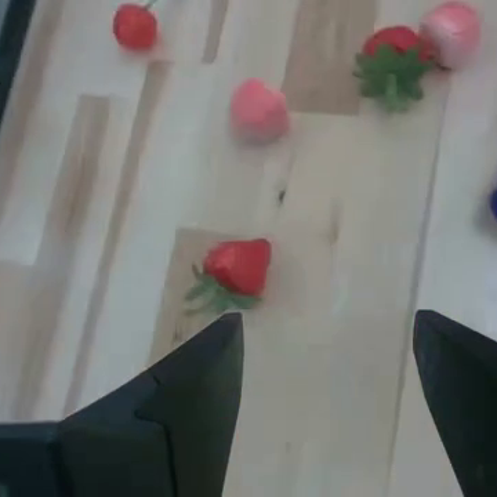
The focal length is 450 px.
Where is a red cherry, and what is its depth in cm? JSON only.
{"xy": [142, 21], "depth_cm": 26.4}
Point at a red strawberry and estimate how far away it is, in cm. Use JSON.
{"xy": [232, 276], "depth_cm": 21.2}
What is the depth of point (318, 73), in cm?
25.1
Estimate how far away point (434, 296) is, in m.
0.22
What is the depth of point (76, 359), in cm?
25.4
